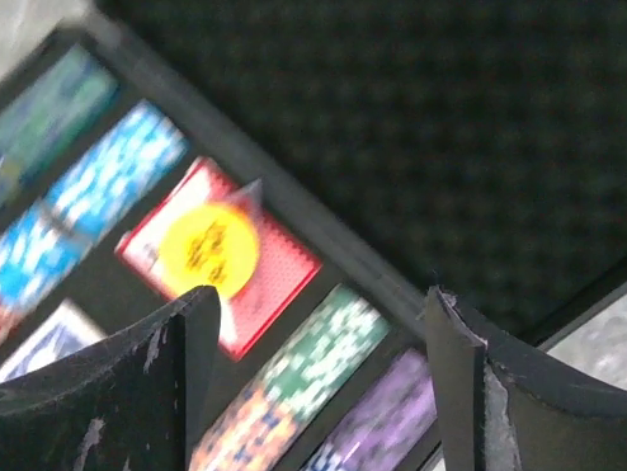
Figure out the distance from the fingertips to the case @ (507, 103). 17.4 centimetres
